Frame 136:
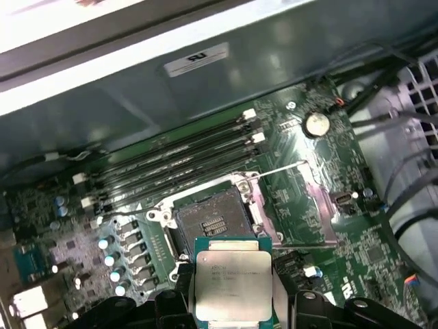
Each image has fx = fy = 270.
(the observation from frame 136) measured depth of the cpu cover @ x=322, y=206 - 23 cm
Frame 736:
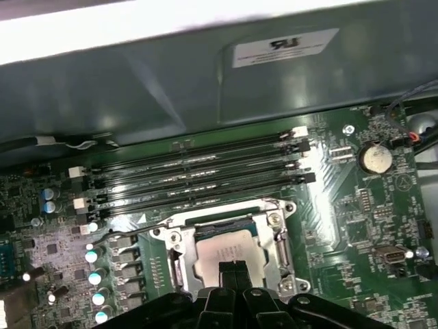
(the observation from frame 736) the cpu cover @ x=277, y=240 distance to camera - 18 cm
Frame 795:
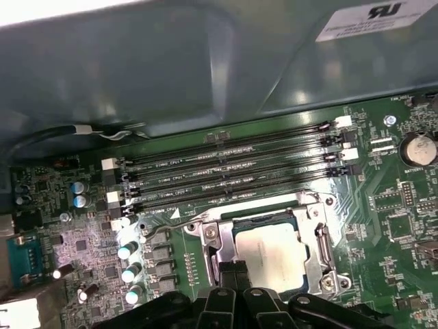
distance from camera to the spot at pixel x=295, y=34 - 8 cm
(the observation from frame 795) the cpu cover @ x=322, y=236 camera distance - 18 cm
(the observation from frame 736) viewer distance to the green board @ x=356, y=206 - 19 cm
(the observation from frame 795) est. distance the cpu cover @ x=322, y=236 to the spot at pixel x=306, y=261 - 2 cm
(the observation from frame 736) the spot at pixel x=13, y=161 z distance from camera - 17 cm
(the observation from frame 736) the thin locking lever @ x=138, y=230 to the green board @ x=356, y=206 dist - 15 cm
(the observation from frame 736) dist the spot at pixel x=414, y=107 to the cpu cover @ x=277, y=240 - 15 cm
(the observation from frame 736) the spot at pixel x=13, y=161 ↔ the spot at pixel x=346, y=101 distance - 22 cm
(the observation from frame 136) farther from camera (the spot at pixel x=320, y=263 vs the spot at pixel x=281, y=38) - the spot at pixel x=320, y=263
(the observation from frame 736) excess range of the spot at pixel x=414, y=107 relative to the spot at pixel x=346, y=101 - 3 cm
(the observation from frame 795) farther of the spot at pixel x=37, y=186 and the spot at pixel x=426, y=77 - the spot at pixel x=37, y=186
